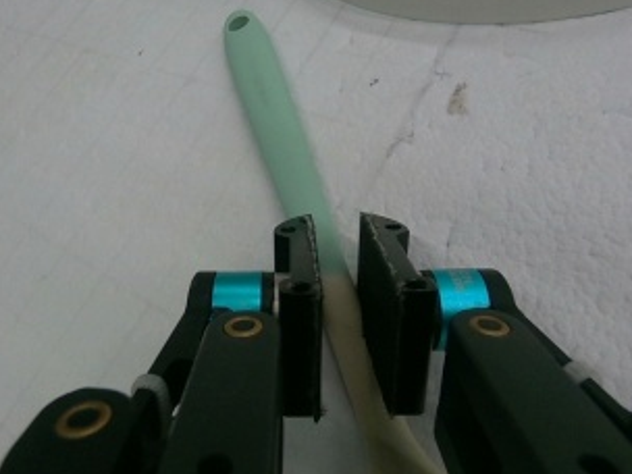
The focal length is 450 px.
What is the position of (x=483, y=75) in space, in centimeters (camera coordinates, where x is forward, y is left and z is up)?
(12.5, -4.5, 4.4)

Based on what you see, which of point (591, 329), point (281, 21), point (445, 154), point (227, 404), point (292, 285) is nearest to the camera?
point (227, 404)

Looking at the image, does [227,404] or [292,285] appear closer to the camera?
[227,404]

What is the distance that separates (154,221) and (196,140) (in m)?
0.030

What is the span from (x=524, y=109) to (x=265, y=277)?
82 mm

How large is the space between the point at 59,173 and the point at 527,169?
5.73 inches

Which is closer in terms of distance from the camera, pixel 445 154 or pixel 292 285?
pixel 292 285

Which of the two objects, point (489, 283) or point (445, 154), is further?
point (445, 154)

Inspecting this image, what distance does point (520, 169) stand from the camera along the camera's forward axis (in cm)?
11.1

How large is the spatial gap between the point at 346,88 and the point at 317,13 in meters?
0.037

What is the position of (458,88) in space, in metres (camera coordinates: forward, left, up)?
(0.125, -0.039, 0.041)

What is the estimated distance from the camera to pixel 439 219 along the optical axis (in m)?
0.111

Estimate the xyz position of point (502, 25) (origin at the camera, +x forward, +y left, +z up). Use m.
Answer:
(0.130, -0.052, 0.060)

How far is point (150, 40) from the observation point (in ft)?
0.558

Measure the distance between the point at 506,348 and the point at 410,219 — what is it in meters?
0.054

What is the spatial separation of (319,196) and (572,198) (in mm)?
59

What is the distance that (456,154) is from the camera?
0.117 meters

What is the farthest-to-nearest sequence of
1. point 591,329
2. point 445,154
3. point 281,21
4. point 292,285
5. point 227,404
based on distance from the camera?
point 281,21
point 445,154
point 591,329
point 292,285
point 227,404

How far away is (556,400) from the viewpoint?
53mm

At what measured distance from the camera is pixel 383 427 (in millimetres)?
83

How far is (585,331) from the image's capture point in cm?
9.3

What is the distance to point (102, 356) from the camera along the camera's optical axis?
0.118 m

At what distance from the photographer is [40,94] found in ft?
0.572
